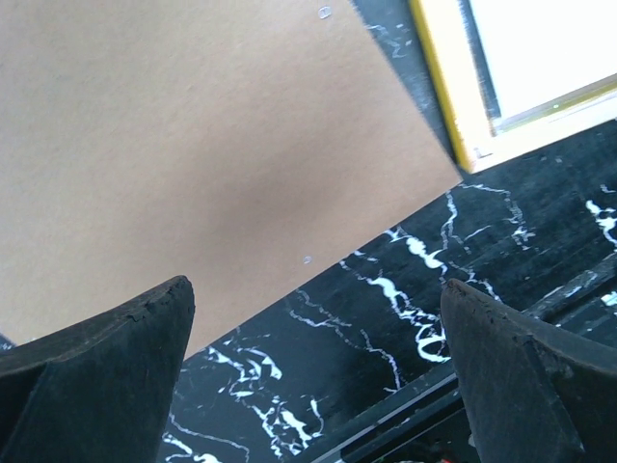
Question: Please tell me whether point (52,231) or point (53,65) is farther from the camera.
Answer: point (52,231)

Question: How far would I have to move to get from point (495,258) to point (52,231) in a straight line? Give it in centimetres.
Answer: around 27.3 cm

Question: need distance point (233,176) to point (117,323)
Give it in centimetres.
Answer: around 14.6 cm

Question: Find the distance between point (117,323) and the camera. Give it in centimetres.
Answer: around 10.0 cm

